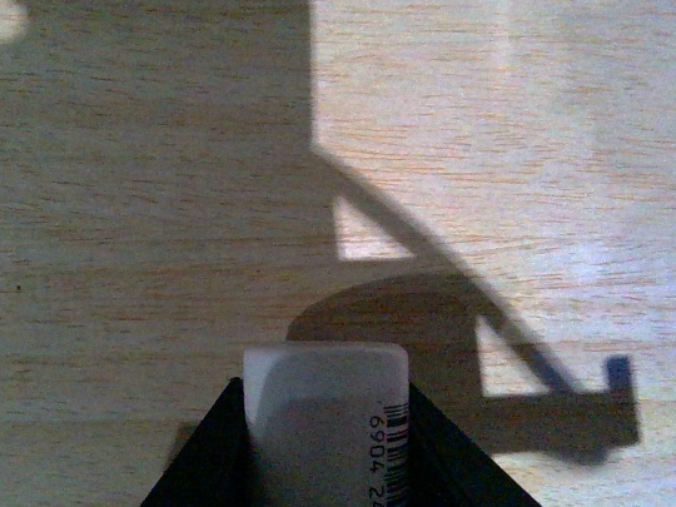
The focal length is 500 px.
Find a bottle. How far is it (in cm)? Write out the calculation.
Location: (327, 404)
Endpoints: (250, 461), (406, 461)
Size in pixels = 406 − 250 = 156 px
True size ≈ 2.6 cm
Distance from the camera = focal length × true size / size in pixels = 500 × 2.6 / 156 = 8.3 cm
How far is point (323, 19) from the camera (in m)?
0.109
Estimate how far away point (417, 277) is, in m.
0.108
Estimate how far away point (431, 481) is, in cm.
7.9
